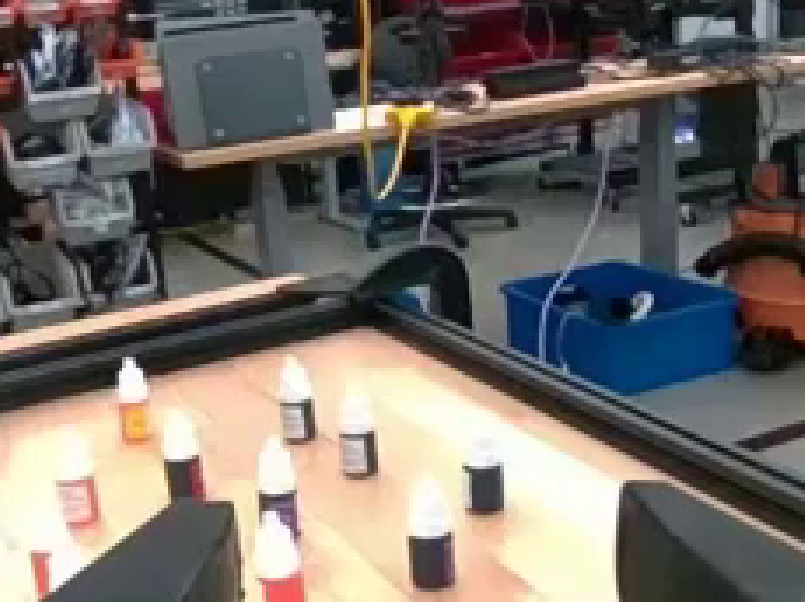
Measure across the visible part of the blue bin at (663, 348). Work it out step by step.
True size ~ 56.9 cm
Opposite edges: (509, 329), (733, 329)
Apparent size = 733 - 509 = 224 px
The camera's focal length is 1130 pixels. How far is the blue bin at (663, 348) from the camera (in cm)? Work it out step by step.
Depth = focal length * true size / apparent size = 1130 * 56.9 / 224 = 287.0 cm
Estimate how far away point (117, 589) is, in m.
0.078
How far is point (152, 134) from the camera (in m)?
2.512
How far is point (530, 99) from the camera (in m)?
2.777
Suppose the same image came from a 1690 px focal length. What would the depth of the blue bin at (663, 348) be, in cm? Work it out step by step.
Depth = focal length * true size / apparent size = 1690 * 56.9 / 224 = 429.3 cm
